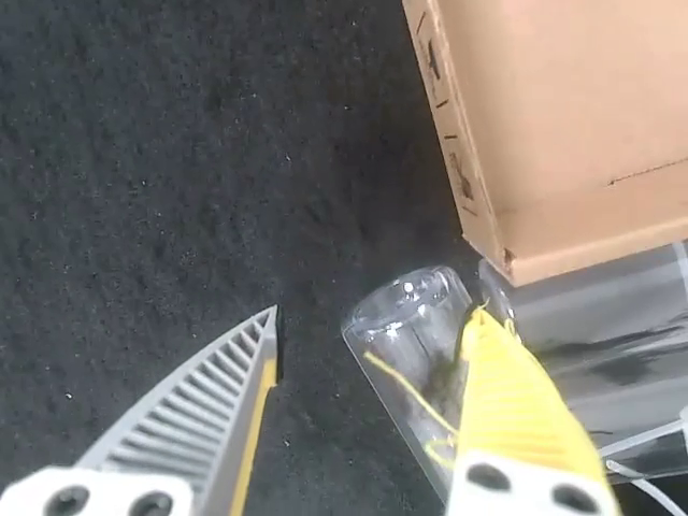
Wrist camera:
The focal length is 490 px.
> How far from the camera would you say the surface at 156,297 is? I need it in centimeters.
Around 18.2 cm.
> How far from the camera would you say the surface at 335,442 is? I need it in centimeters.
Around 19.0 cm.
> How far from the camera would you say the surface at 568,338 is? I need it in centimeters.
Around 15.9 cm.
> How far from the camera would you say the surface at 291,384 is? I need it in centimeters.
Around 18.7 cm.
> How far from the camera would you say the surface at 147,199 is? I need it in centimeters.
Around 17.6 cm.
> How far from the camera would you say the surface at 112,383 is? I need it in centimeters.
Around 19.1 cm.
